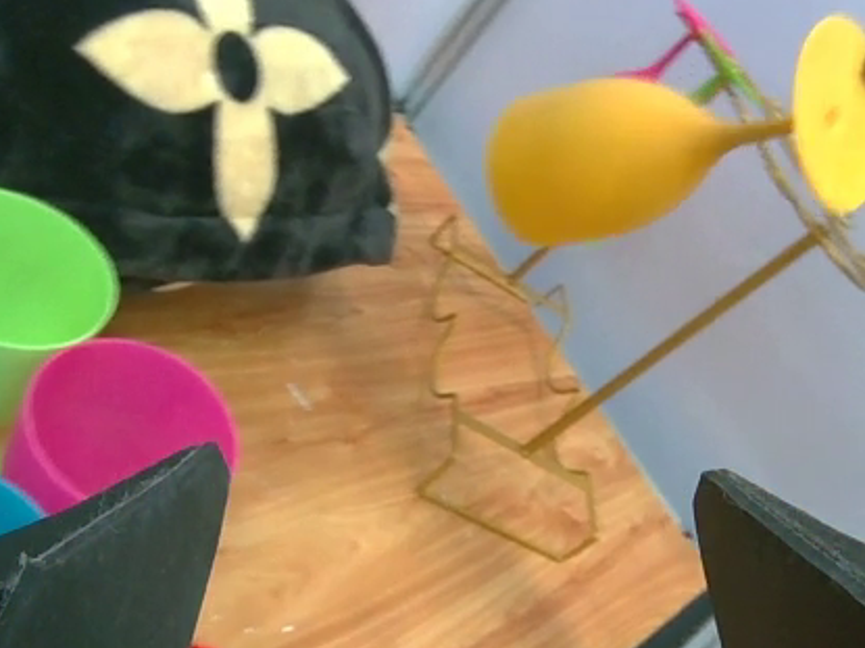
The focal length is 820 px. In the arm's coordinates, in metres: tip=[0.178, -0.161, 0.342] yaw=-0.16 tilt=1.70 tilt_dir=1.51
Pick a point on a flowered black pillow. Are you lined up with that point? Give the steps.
Flowered black pillow: pixel (126, 44)
Where the gripper would land if lowered vertically: below the picture
Error right in the picture ≈ -0.123 m
Error up in the picture ≈ 0.298 m
Picture right, in the arm's axes = (cos(yaw), sin(yaw)) = (cos(-0.16), sin(-0.16)) = (0.987, -0.159)
Picture up, in the arm's axes = (-sin(yaw), cos(yaw)) = (0.159, 0.987)
Move = error right · picture right + error up · picture up = -0.123 · (0.987, -0.159) + 0.298 · (0.159, 0.987) = (-0.074, 0.314) m
Goal = tip + move = (0.178, -0.161) + (-0.074, 0.314) = (0.104, 0.153) m
Distance to move = √((-0.074)² + 0.314²) = 0.323 m
Lined up (within 0.02 m)? 0.323 ≥ 0.02, so no
